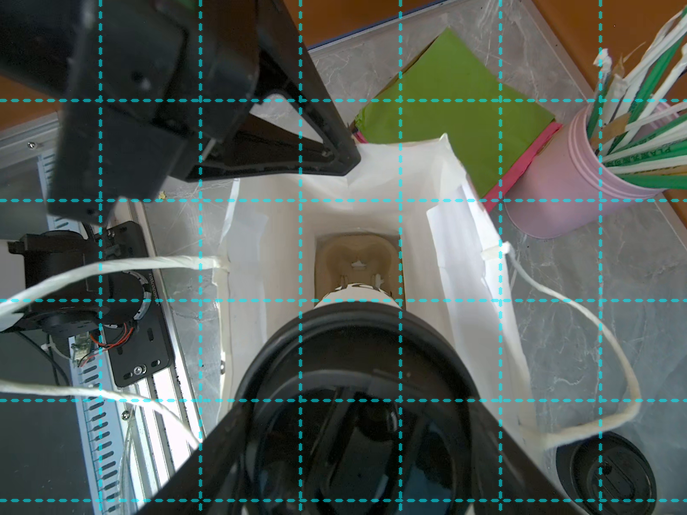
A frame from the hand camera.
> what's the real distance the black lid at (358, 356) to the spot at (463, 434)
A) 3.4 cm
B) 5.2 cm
A
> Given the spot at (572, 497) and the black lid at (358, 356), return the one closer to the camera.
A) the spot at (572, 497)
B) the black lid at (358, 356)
B
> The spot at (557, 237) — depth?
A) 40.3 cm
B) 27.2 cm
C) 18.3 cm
A
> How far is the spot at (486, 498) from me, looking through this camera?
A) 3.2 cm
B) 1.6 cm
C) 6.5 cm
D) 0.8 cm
C
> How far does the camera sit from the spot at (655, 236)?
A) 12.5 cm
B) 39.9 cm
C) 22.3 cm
B
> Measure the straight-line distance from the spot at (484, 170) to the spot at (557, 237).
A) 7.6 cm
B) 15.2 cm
B
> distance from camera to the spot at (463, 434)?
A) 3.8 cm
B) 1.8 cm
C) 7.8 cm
C
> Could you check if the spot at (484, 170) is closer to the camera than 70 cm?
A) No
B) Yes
B
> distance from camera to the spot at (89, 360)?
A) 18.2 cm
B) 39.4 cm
B
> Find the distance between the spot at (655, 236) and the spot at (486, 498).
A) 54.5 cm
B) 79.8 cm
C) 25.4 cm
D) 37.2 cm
A
